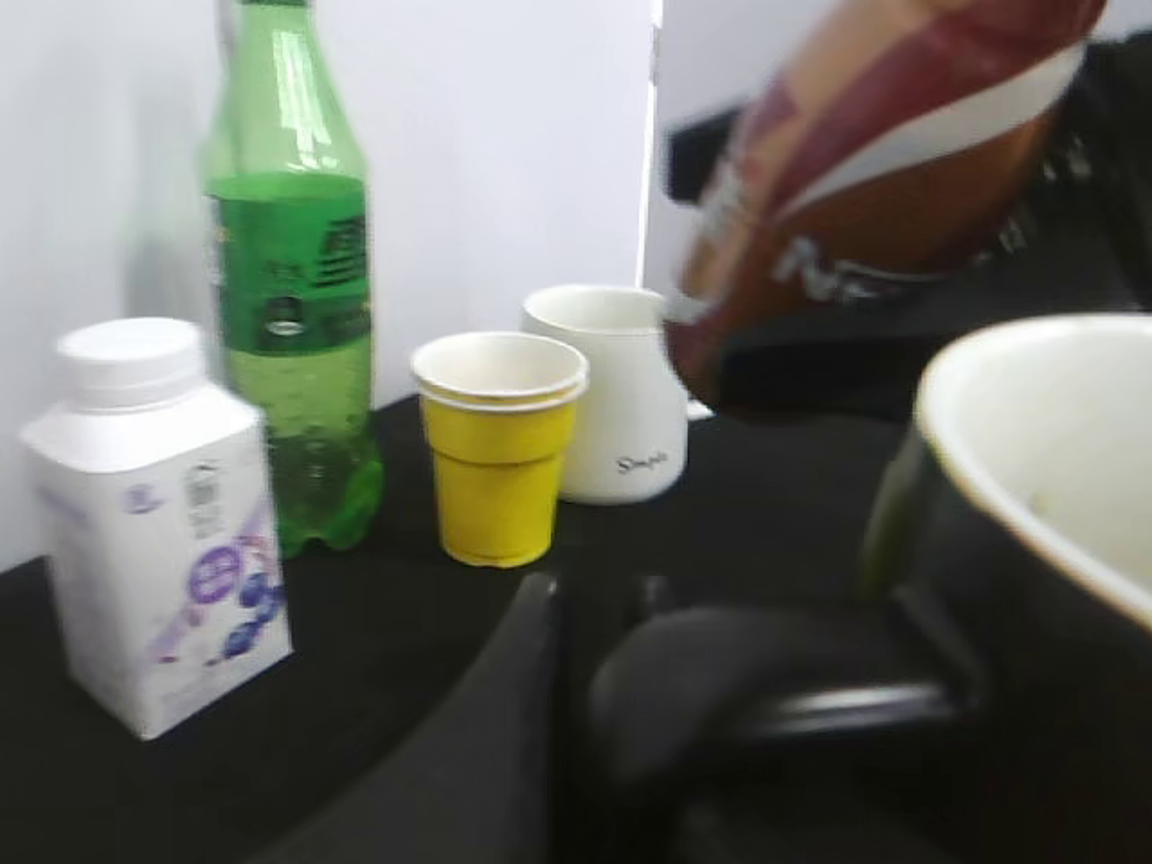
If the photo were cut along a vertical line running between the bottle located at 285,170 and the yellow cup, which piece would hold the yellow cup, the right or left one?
right
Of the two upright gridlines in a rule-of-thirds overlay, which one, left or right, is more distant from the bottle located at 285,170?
right
